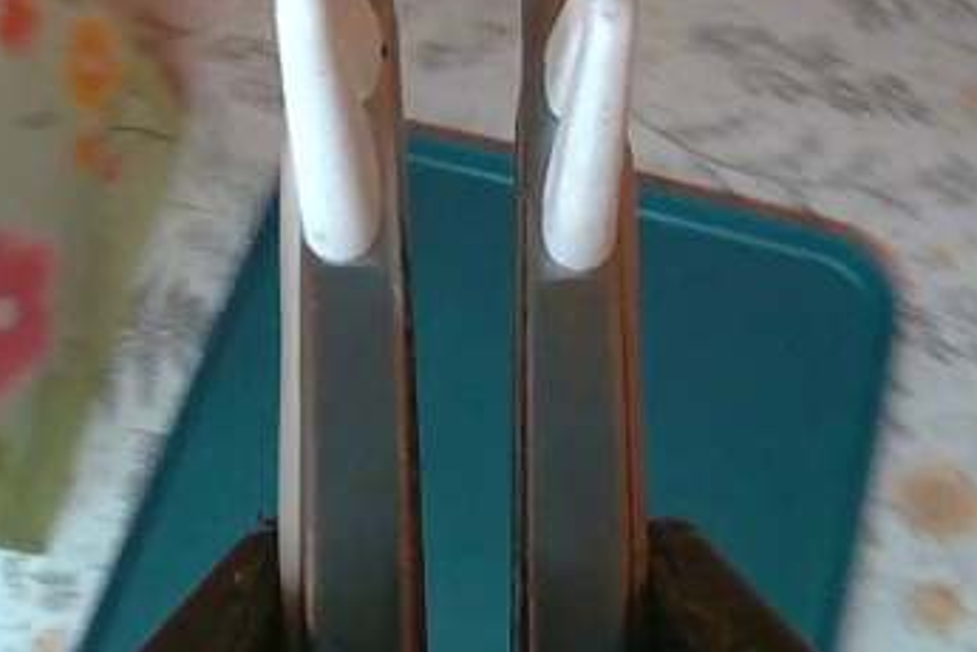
> How far forward along the gripper's pointing direction does the tray at (751, 372) sit relative to the gripper's fingertips?
Still 29 centimeters.
> In this picture, the tray at (751, 372) is left of the gripper or right?
Right!
